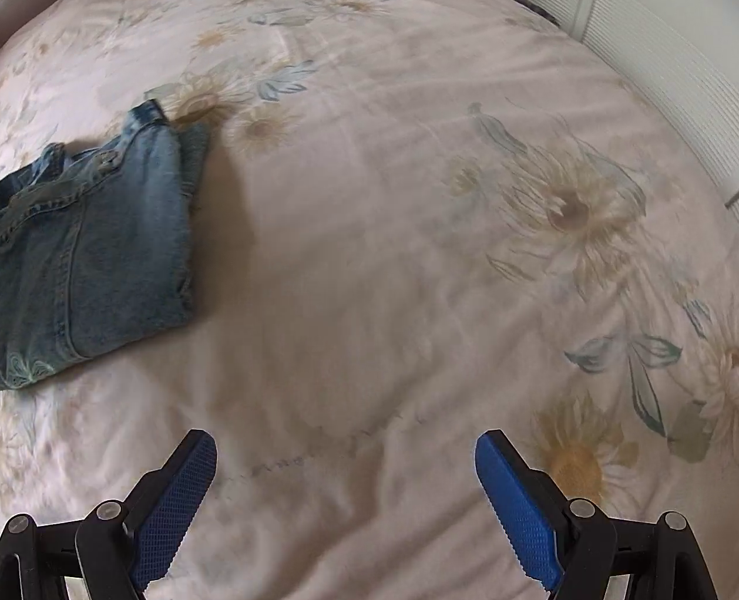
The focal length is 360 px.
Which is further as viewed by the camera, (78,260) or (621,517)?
(78,260)

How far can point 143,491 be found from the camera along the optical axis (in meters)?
0.069

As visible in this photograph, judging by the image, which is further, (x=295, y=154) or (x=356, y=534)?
(x=295, y=154)

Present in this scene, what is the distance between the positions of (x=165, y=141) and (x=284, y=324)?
20.4 cm

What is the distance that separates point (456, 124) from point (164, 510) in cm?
30.8

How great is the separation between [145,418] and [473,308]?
0.218 meters

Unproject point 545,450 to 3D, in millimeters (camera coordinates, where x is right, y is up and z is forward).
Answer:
(101, -82, 173)

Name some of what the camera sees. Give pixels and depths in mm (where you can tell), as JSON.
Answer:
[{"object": "small pale embroidered motif", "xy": [24, 370]}, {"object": "bed", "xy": [415, 226], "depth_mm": 228}, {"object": "denim garment", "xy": [80, 261], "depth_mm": 215}]

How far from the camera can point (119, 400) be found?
19.7 cm

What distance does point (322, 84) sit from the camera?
0.976 feet

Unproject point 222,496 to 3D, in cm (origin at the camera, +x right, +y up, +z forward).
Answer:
(-8.4, -11.2, 17.3)

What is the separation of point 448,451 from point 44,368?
0.962ft

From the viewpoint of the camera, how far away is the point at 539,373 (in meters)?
0.190

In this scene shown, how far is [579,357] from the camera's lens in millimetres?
193

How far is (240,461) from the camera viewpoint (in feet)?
0.583

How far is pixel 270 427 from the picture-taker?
0.601 ft

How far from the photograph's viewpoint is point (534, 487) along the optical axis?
0.075m

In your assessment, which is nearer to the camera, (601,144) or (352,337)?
(352,337)
